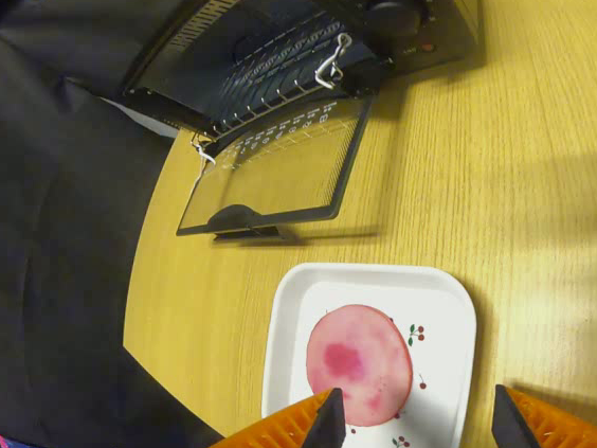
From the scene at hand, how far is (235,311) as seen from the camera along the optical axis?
0.325 meters

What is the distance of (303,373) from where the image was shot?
0.235 meters

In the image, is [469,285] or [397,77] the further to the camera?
[397,77]

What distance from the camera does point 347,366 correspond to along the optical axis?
0.656 ft

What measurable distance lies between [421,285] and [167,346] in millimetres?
423

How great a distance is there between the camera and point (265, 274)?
29.9 centimetres

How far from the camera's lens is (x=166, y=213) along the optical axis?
0.600 metres

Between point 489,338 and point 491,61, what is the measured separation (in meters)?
0.210

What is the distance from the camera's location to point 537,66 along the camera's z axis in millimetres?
164

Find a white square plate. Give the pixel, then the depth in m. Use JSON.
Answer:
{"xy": [440, 311], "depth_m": 0.169}

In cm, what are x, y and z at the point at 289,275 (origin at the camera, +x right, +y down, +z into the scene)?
(-0.7, 4.2, 25.1)

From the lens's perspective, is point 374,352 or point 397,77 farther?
point 397,77

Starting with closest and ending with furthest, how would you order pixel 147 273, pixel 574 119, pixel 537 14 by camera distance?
1. pixel 574 119
2. pixel 537 14
3. pixel 147 273

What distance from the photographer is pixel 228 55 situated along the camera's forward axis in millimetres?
422

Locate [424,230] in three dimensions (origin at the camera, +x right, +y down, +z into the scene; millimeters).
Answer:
(73, 4, 193)

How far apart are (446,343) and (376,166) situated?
0.143 meters

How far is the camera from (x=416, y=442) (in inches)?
6.11

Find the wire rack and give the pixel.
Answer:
(266, 84)

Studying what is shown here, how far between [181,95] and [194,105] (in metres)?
0.023
